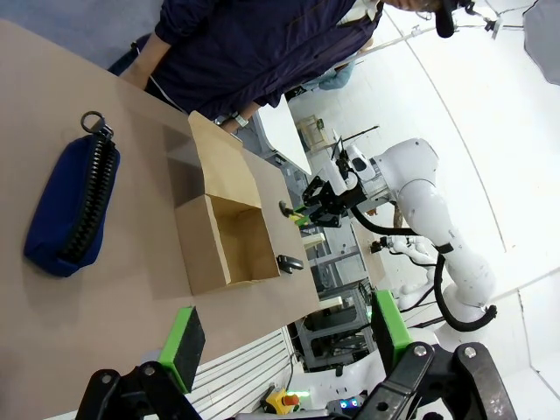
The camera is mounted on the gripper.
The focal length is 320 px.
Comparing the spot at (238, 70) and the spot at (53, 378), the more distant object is the spot at (238, 70).
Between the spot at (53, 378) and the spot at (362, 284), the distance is 2747 mm.
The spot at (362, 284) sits 2790 mm from the camera.
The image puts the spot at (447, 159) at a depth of 3646 mm.
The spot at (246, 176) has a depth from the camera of 816 mm.
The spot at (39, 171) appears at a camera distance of 362 mm.
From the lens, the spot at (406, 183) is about 643 mm away.
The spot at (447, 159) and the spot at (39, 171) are 4168 mm apart.
